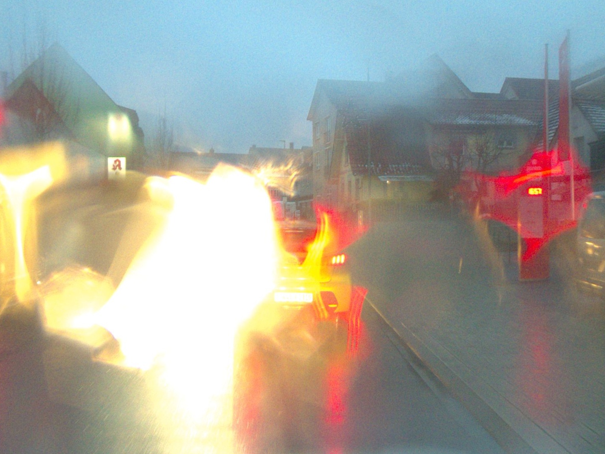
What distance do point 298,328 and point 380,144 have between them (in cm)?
3592

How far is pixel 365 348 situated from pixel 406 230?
23.0 metres

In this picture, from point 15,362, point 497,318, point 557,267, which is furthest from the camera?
point 557,267

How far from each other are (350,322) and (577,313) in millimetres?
3524

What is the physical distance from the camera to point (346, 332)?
347 inches

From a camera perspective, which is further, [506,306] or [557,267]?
[557,267]

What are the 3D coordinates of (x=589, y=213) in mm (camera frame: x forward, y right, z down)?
(10957, 4668, -211)

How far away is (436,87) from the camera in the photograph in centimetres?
5465

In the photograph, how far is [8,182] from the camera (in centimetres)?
2261

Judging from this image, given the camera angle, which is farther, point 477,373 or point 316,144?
point 316,144

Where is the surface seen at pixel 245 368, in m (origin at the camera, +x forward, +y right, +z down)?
(8.63, -0.73, 1.73)

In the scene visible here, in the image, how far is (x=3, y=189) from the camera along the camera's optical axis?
22402 millimetres

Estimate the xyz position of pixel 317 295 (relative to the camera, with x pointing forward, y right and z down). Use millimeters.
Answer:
(8748, 192, 847)

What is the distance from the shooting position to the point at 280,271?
8792mm

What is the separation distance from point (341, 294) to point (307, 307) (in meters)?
0.47

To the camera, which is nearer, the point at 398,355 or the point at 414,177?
the point at 398,355

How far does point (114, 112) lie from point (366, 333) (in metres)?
45.2

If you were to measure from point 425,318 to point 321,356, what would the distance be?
74.2 inches

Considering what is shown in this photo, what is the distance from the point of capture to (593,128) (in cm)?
3344

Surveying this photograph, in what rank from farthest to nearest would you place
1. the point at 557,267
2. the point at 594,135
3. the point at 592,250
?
the point at 594,135 → the point at 557,267 → the point at 592,250

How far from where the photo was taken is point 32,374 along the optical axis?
6535 mm

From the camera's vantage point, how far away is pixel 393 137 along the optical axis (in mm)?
44203

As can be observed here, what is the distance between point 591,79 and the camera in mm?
19281
